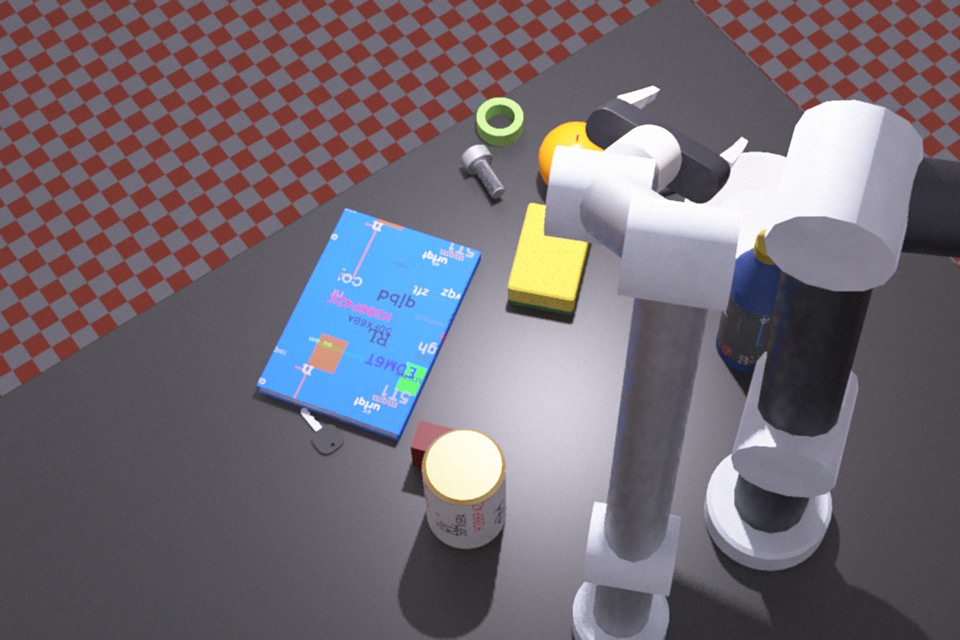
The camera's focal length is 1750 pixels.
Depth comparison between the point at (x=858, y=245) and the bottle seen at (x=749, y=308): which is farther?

bottle seen at (x=749, y=308)

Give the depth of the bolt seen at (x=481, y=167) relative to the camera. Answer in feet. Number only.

5.9

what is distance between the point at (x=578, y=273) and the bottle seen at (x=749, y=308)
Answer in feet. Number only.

0.6

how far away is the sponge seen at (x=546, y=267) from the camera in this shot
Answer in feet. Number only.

5.7

